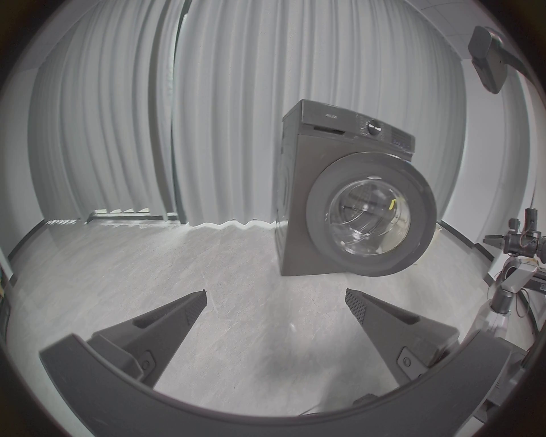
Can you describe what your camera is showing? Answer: Between two dark gripper fingers, a grey front-loading washing machine stands on a pale floor in front of long grey curtains.
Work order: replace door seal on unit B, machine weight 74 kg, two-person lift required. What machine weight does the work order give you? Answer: 74 kg
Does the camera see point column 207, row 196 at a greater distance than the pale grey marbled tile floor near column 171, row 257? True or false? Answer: True.
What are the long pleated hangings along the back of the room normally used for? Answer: Curtains are normally used to block light and give privacy.
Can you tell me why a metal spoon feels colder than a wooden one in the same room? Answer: Metal conducts heat away from your hand faster than wood does, so it feels colder.
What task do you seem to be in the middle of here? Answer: Possibly loading or unloading laundry
